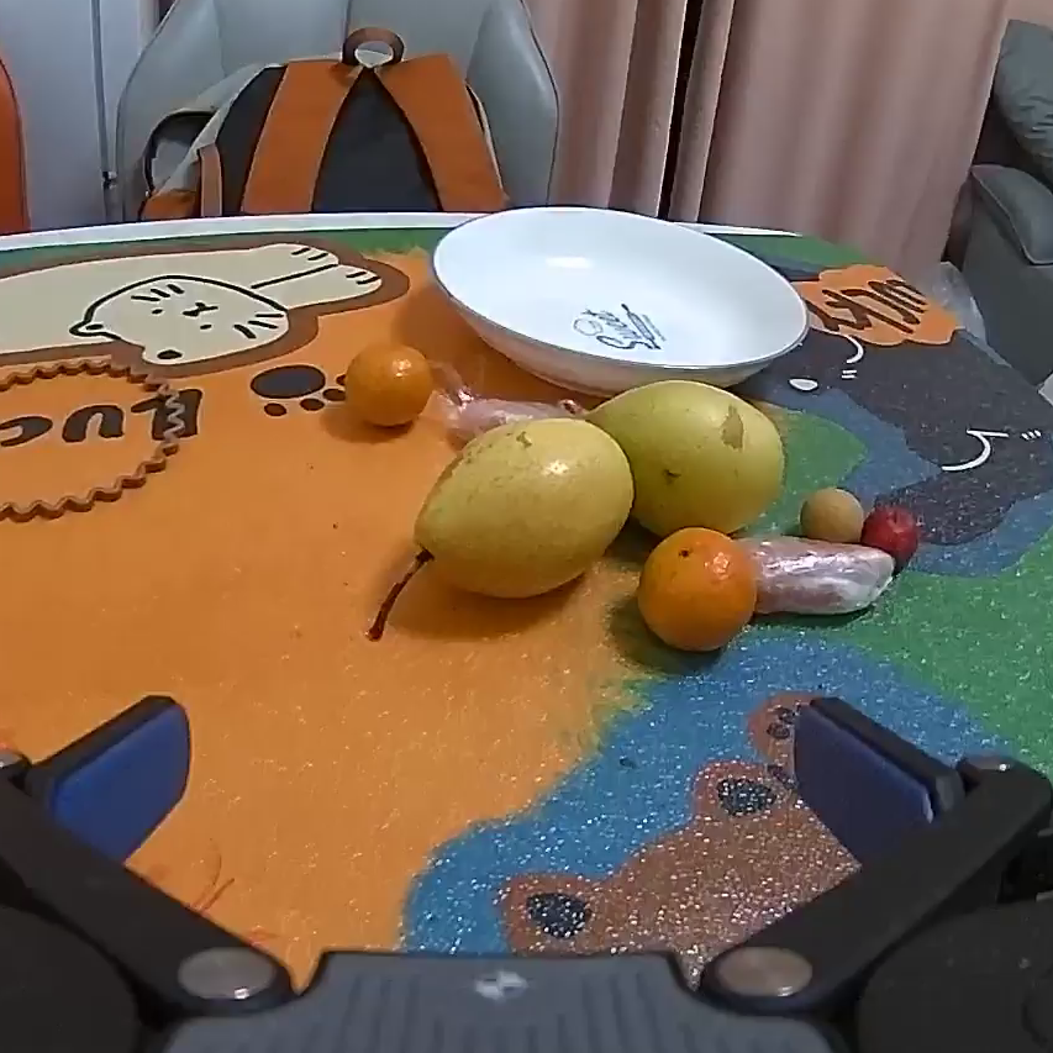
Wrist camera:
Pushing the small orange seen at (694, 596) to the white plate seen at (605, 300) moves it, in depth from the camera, farther
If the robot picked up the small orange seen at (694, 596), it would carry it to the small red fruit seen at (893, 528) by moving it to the right in the frame.
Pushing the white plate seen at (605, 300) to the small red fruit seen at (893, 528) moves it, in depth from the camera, closer
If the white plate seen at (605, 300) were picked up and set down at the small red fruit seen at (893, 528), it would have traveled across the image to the right.
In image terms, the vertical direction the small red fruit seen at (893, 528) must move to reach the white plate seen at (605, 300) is up.
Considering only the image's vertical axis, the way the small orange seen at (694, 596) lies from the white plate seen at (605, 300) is down.
